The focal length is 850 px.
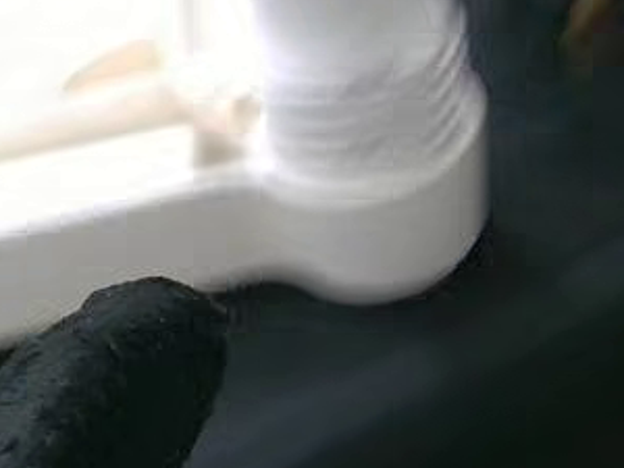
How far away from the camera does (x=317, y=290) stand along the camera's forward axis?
199mm

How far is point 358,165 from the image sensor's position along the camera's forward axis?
0.19 m

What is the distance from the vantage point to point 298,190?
193 millimetres

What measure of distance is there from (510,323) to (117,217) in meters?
0.09

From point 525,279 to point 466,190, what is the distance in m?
0.03

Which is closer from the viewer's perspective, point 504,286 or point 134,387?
point 134,387

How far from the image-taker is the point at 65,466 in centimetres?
6.8

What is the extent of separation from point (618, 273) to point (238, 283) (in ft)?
0.29

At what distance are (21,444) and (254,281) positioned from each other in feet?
0.45

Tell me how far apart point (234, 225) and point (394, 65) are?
51 millimetres

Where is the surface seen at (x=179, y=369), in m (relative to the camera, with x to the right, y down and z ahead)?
(-0.014, 0.014, 0.091)

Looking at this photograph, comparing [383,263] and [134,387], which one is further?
[383,263]

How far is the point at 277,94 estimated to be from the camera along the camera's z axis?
188mm

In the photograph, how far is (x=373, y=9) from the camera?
18.2cm

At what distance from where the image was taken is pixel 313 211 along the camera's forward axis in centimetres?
19.5

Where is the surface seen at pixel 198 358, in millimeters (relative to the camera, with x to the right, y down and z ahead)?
(-12, 14, 97)

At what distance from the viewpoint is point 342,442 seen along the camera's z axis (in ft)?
0.56

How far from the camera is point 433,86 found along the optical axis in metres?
0.19

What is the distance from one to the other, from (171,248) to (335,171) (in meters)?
0.04

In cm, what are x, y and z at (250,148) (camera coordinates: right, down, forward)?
(-1.4, -1.9, 19.9)
